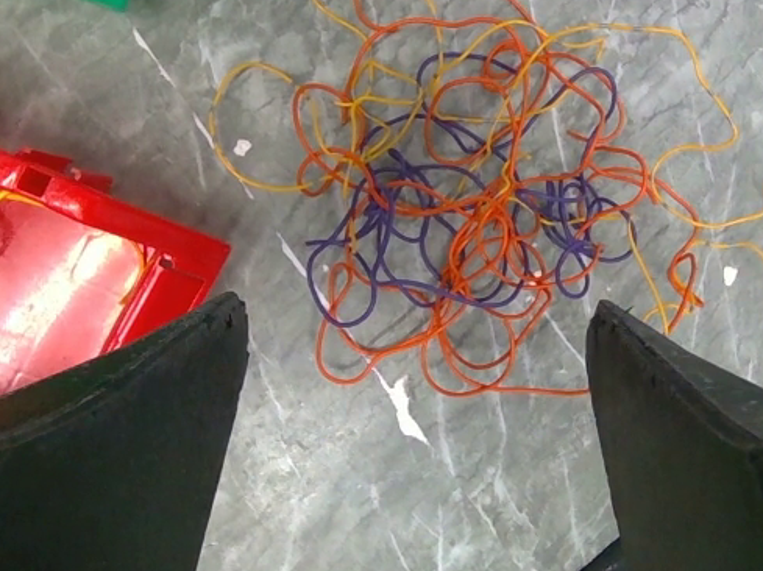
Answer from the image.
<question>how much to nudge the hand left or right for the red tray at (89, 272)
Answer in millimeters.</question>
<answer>left: 134</answer>
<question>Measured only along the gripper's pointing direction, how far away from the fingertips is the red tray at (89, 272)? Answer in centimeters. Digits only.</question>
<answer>7</answer>
